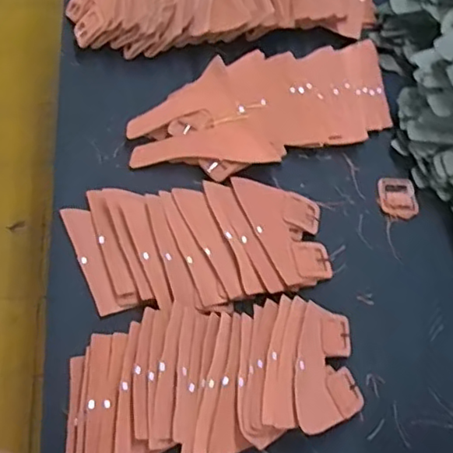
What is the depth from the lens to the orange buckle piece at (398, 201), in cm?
75.0
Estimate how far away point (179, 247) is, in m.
0.67
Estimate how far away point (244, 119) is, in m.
0.75
